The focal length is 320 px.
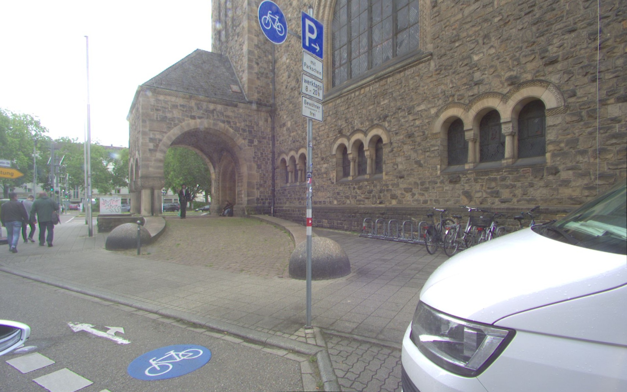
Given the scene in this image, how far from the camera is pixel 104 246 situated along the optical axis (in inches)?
403

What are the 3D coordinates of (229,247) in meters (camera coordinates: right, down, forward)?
(-2.55, 1.33, 9.68)

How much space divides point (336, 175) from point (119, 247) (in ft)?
28.4

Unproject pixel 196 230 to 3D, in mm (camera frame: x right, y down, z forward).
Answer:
(-4823, 1110, 13168)

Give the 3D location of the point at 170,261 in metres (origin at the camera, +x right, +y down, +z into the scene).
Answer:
(-3.62, 1.46, 8.12)

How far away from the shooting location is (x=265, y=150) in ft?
62.6

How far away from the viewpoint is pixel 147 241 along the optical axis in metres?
10.3

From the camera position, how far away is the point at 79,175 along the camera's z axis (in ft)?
249

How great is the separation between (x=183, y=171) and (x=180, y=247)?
65.6 m

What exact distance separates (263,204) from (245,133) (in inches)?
159

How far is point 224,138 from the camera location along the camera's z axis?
18.6 metres

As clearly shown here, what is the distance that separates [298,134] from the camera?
675 inches

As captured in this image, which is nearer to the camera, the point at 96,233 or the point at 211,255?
the point at 211,255

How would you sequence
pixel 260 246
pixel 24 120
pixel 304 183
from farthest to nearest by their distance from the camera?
pixel 24 120 > pixel 304 183 > pixel 260 246

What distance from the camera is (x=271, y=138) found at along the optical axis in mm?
19319

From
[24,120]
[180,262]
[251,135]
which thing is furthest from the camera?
[24,120]

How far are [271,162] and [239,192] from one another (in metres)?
2.68

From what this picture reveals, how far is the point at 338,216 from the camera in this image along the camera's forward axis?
14.1m

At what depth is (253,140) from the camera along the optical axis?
18612 millimetres

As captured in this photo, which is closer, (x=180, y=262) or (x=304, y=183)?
(x=180, y=262)

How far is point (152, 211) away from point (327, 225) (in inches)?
344

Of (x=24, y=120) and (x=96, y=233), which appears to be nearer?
(x=96, y=233)

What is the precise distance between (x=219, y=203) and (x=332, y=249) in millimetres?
17982
